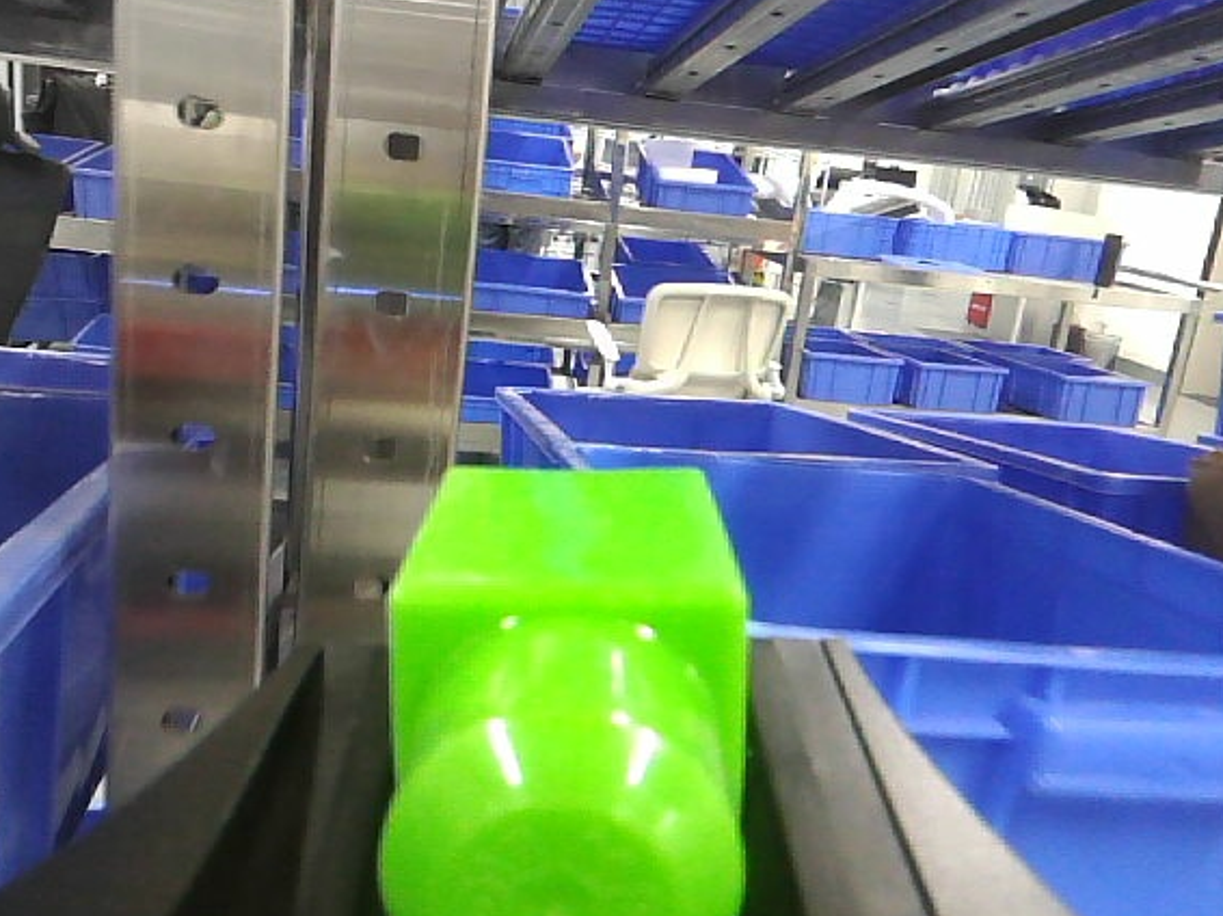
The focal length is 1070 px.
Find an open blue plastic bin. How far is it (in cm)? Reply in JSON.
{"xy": [1010, 564], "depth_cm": 71.7}
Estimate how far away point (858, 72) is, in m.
0.96
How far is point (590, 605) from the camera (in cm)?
9.2
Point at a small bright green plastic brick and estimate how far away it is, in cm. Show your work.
Position in the image: (567, 672)
Opposite edges: (392, 721), (746, 721)
Size in pixels = 746 - 392 = 354 px
Actual size ≈ 3.1 cm
Depth = focal length * actual size / size in pixels = 1070 * 3.1 / 354 = 9.4 cm
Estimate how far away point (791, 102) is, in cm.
106.7
